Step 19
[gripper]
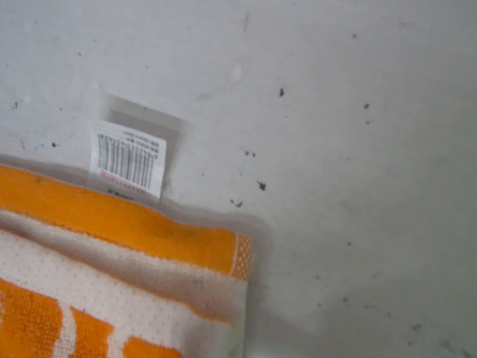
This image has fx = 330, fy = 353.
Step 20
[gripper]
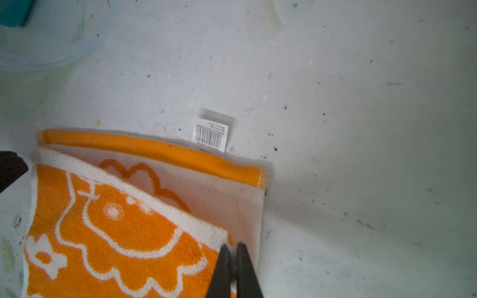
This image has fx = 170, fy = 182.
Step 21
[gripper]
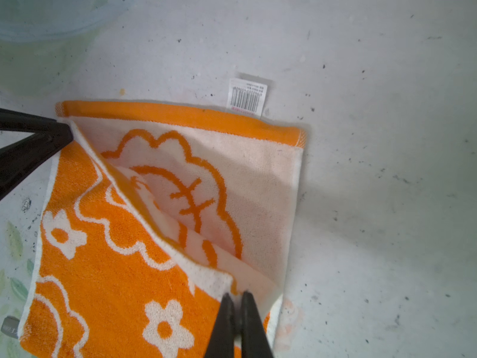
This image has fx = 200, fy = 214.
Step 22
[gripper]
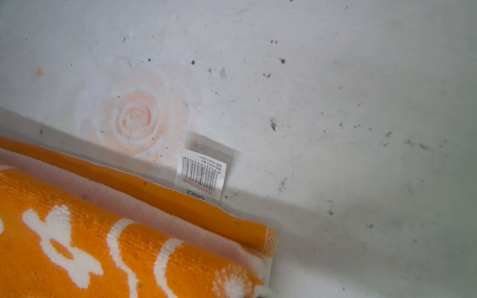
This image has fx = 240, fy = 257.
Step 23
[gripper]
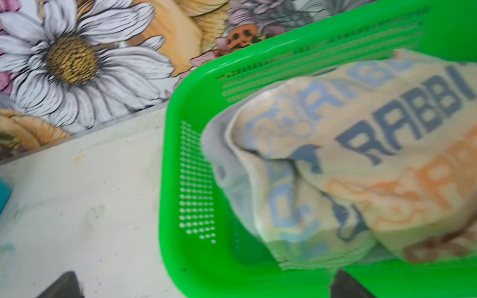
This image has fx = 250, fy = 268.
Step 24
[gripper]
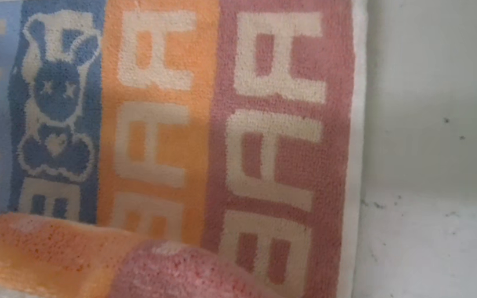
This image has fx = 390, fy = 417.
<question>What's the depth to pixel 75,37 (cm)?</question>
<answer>~21.8 centimeters</answer>
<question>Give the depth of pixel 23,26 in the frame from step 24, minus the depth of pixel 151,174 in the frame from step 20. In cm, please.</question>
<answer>8.8 centimeters</answer>
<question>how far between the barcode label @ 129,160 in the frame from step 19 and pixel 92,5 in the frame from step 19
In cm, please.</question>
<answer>~5.5 centimeters</answer>
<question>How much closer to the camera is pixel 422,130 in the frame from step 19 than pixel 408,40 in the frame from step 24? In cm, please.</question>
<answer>4.1 centimeters</answer>
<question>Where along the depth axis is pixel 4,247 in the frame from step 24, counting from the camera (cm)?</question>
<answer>~13.8 centimeters</answer>
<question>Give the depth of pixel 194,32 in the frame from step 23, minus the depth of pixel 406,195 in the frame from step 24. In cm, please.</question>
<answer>24.8 centimeters</answer>
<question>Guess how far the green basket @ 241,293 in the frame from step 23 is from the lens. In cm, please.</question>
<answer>~20.2 centimeters</answer>
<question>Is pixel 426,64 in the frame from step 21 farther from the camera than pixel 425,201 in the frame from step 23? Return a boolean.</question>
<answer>false</answer>
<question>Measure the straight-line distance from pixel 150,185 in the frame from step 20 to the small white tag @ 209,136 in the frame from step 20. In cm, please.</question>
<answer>~6.5 centimeters</answer>
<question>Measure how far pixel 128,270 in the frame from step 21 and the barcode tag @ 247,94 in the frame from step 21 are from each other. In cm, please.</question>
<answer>~17.6 centimeters</answer>
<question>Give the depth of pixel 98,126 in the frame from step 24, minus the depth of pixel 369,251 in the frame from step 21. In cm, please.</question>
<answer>7.2 centimeters</answer>
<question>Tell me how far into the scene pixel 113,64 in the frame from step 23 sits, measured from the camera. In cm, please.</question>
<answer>~41.0 centimeters</answer>
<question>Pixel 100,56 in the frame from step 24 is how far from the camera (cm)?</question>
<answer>~21.0 centimeters</answer>
